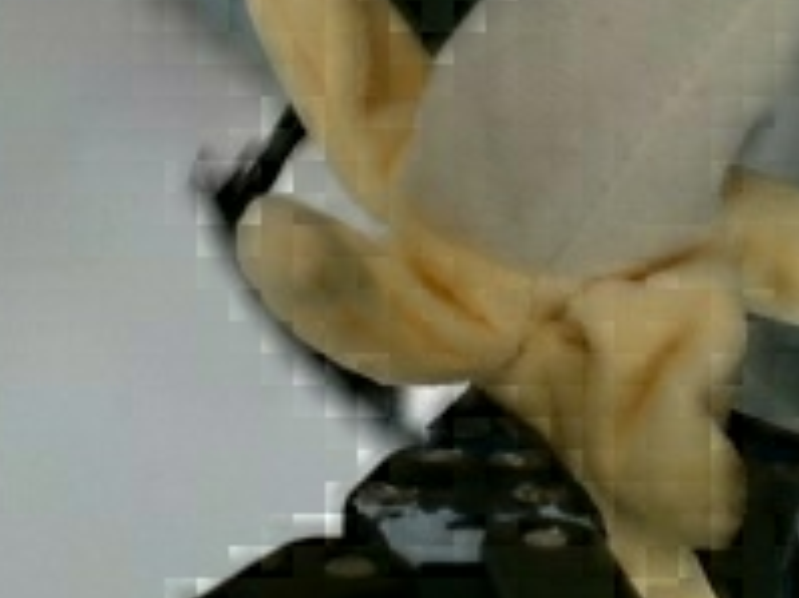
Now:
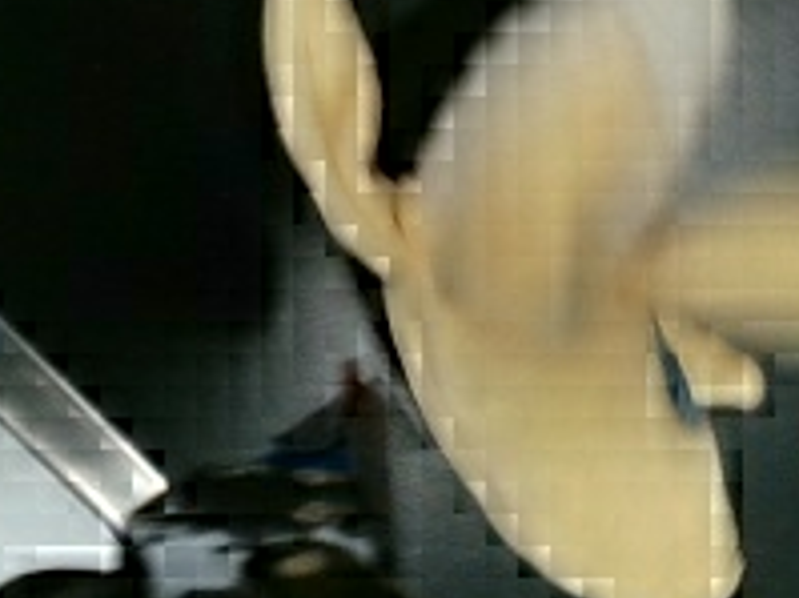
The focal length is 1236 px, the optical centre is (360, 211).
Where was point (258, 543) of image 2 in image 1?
on the gripper
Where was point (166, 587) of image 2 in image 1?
on the gripper
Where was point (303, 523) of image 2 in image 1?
on the gripper
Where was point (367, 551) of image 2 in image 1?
on the gripper
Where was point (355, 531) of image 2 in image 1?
on the gripper
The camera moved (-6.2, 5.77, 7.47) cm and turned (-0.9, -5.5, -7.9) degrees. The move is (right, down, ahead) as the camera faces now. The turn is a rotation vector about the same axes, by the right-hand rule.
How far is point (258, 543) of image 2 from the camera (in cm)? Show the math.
Same point in image 1: it moves with the camera, so can't triangulate
Depth ≈ 11.2 cm
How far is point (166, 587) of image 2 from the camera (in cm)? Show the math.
Same point in image 1: it moves with the camera, so can't triangulate
Depth ≈ 10.9 cm
